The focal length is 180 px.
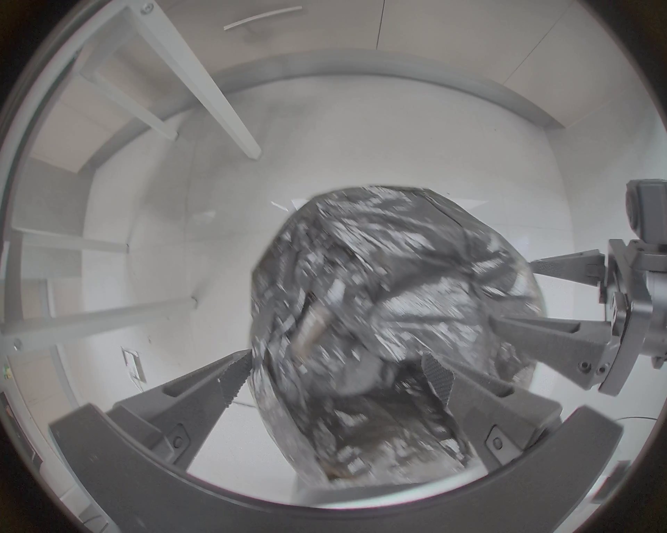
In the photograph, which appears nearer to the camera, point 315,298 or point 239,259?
point 315,298

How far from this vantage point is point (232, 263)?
34.6cm

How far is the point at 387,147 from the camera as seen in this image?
345 millimetres

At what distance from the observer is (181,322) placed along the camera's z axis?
347 millimetres

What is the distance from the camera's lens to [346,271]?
0.085m

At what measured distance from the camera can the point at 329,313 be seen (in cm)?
8.3

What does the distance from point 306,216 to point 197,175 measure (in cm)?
45.5

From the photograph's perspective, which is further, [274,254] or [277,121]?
[277,121]

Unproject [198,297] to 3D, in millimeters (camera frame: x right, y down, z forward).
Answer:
(-308, 70, 346)

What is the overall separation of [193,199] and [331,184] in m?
0.333

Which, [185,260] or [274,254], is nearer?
[274,254]

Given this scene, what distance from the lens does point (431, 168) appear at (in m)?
0.344

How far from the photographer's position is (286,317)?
88 millimetres

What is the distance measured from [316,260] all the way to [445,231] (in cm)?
7.1

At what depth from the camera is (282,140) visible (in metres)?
0.348

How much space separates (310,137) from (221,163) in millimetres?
220

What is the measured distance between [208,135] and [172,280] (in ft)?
1.279

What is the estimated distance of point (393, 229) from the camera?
0.285 ft

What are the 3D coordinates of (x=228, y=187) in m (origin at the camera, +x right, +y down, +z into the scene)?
(-0.237, -0.178, 0.348)

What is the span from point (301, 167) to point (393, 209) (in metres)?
0.326

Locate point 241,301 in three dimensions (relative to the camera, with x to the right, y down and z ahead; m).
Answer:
(-0.192, 0.072, 0.346)
